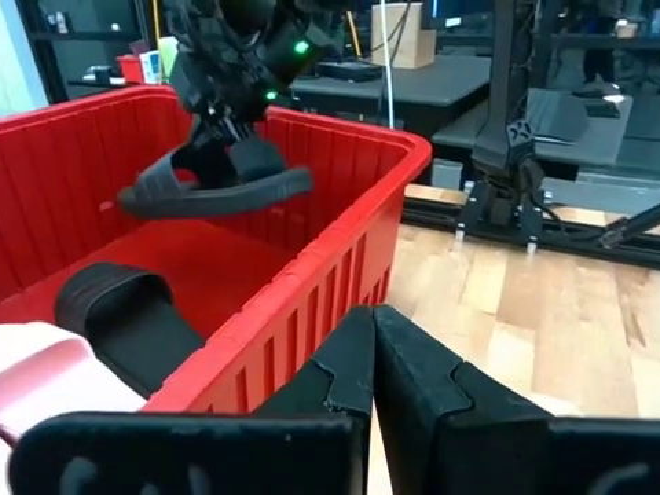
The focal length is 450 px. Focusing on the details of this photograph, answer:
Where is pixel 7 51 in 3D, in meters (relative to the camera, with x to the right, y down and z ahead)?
(-3.017, -1.833, 4.053)

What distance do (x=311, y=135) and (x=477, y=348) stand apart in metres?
0.328

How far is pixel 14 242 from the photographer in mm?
525

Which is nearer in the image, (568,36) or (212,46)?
(212,46)

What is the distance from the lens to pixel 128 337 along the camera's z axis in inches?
17.62

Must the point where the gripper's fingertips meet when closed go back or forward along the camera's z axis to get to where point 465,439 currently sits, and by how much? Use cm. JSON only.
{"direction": "back", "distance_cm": 5.9}

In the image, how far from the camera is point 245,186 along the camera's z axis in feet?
1.448

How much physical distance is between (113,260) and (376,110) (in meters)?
0.689

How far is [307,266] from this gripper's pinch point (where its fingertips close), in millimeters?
176

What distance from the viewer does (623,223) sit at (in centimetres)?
65.4

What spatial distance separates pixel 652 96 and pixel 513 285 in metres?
3.405

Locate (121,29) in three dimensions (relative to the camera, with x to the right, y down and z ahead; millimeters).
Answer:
(-1964, -2054, 4124)

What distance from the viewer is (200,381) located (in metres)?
0.202

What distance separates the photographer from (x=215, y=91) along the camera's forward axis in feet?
1.378

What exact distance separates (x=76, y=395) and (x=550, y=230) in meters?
0.688

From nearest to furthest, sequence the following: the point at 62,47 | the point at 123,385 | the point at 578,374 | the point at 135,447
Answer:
the point at 135,447 → the point at 123,385 → the point at 578,374 → the point at 62,47

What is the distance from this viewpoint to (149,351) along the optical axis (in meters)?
0.434

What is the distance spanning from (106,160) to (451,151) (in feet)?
2.372

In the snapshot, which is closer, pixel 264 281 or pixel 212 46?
pixel 212 46

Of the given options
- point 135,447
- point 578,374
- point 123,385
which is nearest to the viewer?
point 135,447

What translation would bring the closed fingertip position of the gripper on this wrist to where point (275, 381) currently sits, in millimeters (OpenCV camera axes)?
(-46, 76, 207)

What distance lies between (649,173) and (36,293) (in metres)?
3.692

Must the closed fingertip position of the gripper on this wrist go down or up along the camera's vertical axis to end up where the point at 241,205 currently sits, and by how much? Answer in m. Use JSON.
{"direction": "up", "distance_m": 0.062}

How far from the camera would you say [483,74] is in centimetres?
128.2

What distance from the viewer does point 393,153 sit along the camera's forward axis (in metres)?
0.526

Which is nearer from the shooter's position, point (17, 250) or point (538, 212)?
point (17, 250)

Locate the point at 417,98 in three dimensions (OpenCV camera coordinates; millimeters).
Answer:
(203, -347, 1041)
